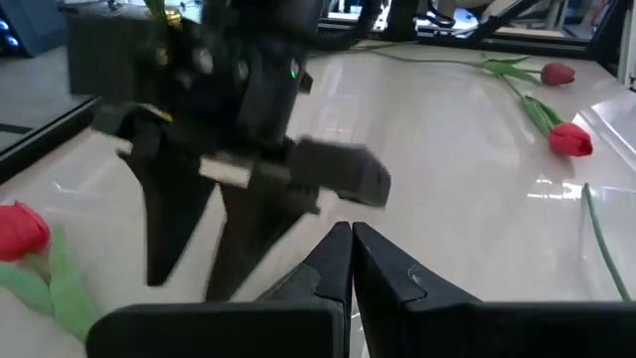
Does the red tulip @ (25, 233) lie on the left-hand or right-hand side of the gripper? The red tulip @ (25, 233) lies to the gripper's left.
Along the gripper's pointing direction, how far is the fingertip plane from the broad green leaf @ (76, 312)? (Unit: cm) For the fingertips to be even with the broad green leaf @ (76, 312), the arm must advance 6.9 centimetres.
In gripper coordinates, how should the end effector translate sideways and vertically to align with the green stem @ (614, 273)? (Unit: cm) The sideways and vertical offset from the gripper's axis to the green stem @ (614, 273) is 22.0 centimetres to the right and 9.8 centimetres down.
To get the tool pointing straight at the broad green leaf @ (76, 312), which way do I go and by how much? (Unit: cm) Before approaching the broad green leaf @ (76, 312), the arm must first move 17.1 centimetres to the left and 9.6 centimetres down.
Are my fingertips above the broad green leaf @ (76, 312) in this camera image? Yes.
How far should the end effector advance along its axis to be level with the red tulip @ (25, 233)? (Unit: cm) Projected onto the approach axis, the distance from the fingertips to the red tulip @ (25, 233) comes to 10.9 centimetres.
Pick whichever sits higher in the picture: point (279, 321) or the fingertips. In the picture, the fingertips appear higher than point (279, 321).
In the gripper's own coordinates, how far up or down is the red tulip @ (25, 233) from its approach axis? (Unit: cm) The gripper's vertical error to the red tulip @ (25, 233), expressed in its own frame, is 6.0 centimetres down.
